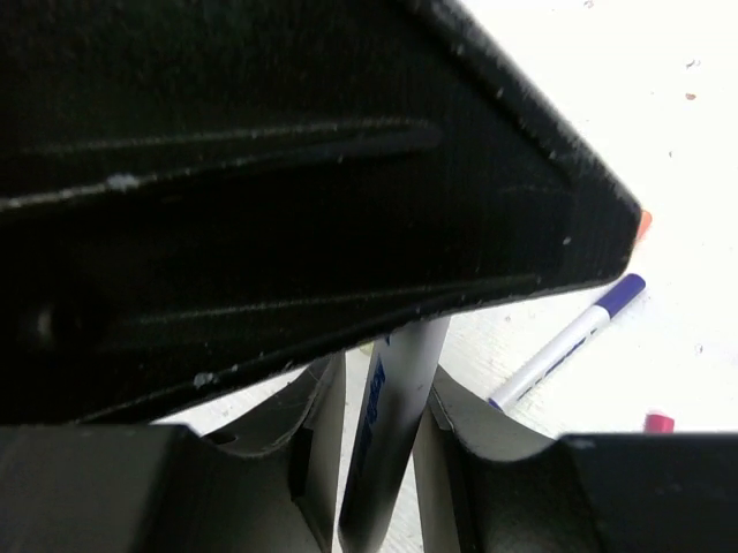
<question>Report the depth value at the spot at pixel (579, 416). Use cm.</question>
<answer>26 cm.</answer>
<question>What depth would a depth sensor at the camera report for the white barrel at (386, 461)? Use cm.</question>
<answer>11 cm.</answer>
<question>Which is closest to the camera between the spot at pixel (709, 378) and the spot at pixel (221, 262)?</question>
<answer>The spot at pixel (221, 262).</answer>
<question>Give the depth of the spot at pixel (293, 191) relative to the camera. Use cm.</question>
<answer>4 cm.</answer>
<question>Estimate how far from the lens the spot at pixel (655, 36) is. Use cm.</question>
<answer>33 cm.</answer>
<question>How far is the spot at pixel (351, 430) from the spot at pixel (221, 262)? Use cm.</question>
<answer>26 cm.</answer>
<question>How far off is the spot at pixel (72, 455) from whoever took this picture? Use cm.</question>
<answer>3 cm.</answer>
